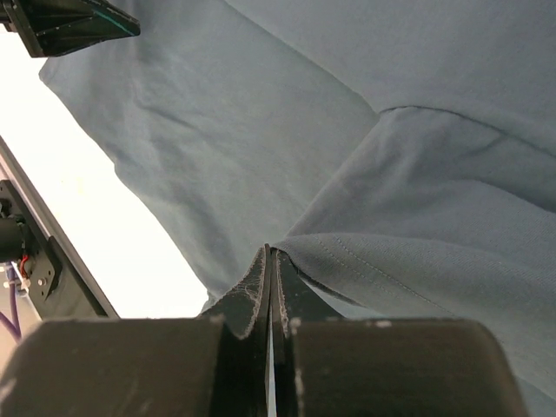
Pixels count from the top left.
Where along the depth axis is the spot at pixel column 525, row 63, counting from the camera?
0.165 metres.

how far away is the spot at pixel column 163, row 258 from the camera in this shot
I'd say 0.326 metres.

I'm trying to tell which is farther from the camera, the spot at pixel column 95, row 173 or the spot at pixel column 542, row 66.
That's the spot at pixel column 95, row 173.

